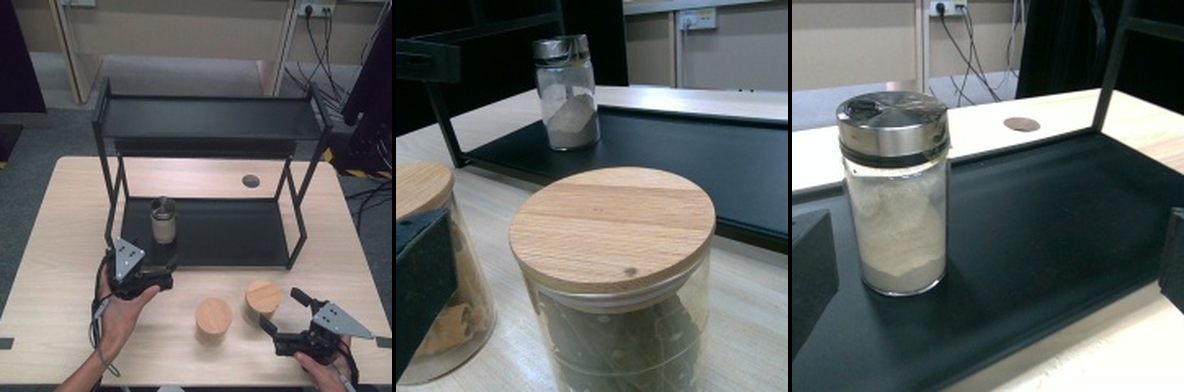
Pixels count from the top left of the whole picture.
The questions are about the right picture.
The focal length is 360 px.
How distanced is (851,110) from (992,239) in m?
0.138

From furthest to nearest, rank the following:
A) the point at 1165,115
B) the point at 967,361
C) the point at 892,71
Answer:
the point at 892,71
the point at 1165,115
the point at 967,361

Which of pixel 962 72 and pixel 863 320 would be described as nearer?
pixel 863 320

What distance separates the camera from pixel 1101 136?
17.29 inches

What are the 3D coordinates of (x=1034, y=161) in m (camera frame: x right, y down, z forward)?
(0.048, -0.037, 0.373)

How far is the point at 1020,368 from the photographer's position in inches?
7.33

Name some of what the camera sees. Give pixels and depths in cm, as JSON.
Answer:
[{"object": "shaker", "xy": [895, 203], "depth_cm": 17.7}]

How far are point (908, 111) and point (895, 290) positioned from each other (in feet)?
0.340

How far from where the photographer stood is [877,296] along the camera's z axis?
0.687 feet

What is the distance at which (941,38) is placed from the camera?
5.838 feet

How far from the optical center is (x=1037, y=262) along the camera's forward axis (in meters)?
0.246

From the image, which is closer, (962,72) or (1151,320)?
(1151,320)

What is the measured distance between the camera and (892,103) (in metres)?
0.179

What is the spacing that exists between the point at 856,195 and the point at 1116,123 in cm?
42.3

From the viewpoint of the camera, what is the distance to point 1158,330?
0.214m

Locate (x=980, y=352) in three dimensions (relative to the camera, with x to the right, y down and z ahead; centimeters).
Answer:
(-0.4, 8.1, 18.4)

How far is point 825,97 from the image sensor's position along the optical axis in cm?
254.7

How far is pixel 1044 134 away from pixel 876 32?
146.7 centimetres
